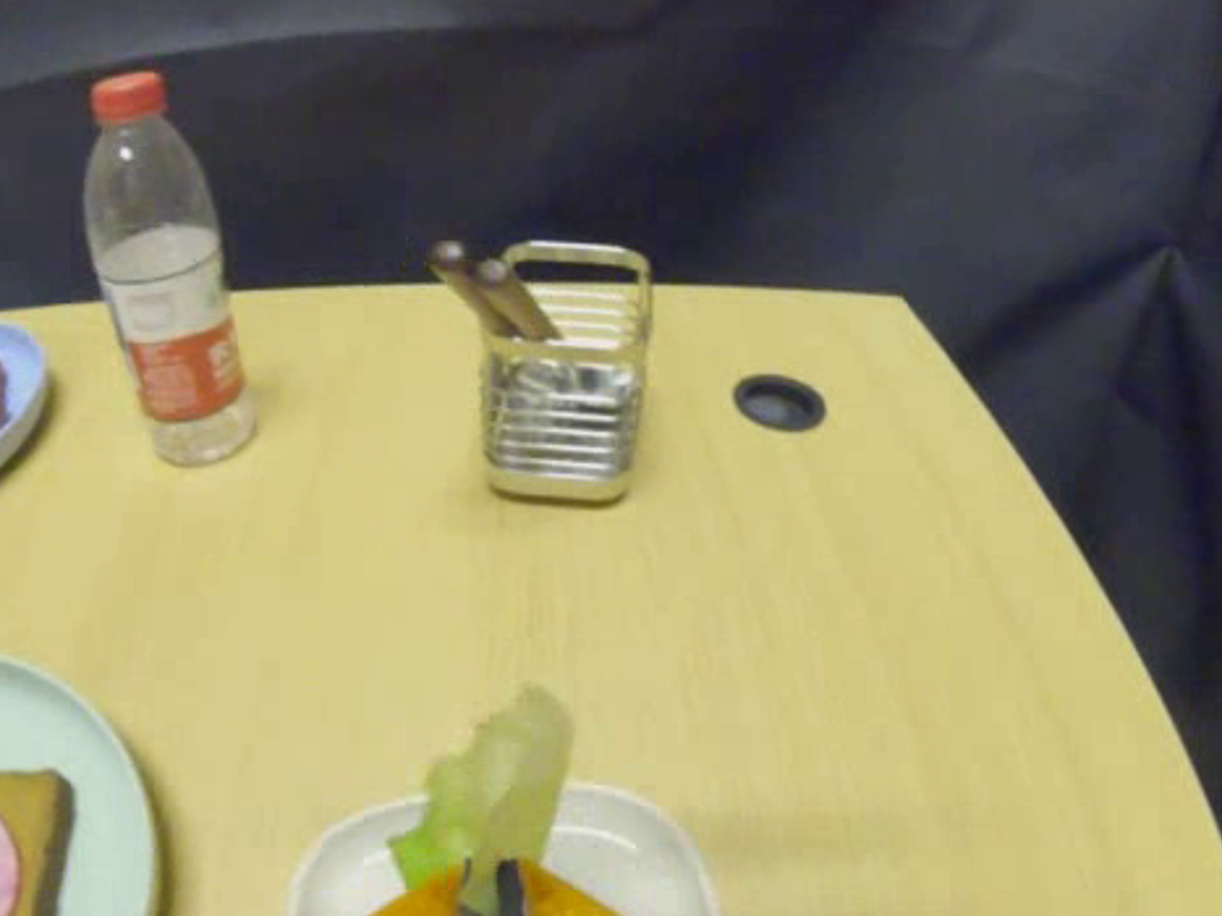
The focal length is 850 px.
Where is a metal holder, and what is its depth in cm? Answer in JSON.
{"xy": [553, 383], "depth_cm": 39.4}
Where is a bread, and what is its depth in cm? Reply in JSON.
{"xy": [30, 796], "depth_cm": 25.7}
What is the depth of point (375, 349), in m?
0.538
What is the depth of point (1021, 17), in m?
0.486
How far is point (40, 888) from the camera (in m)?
0.232
